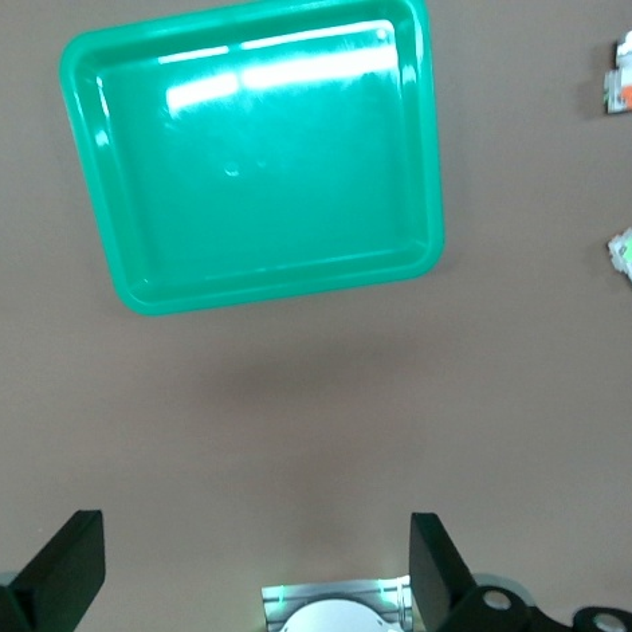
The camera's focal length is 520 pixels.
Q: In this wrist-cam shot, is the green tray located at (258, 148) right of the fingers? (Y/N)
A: N
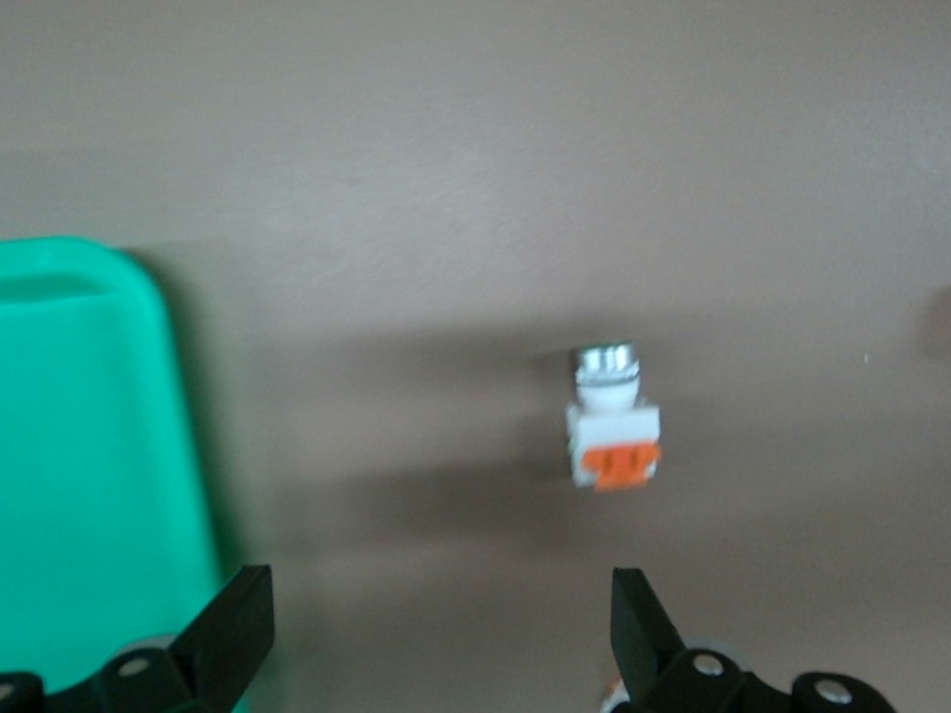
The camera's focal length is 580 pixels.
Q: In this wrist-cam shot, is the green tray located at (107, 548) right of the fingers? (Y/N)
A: N
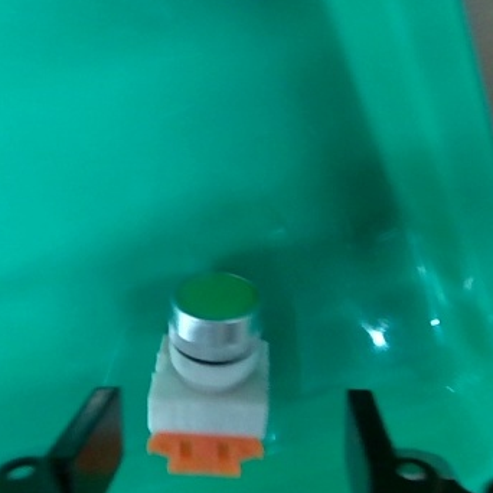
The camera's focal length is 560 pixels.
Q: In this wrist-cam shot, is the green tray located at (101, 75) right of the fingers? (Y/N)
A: N
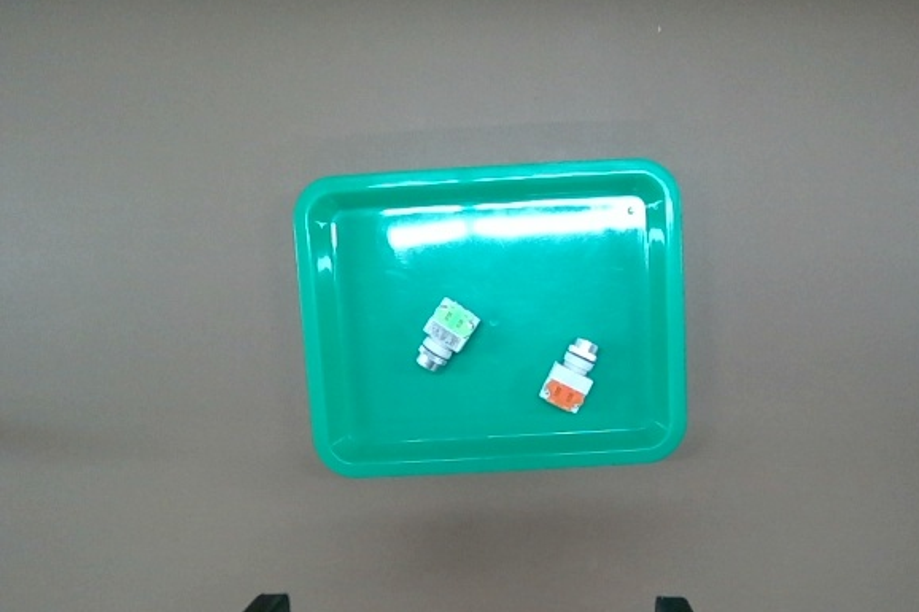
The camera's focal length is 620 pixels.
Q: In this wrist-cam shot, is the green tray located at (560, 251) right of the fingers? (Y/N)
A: Y
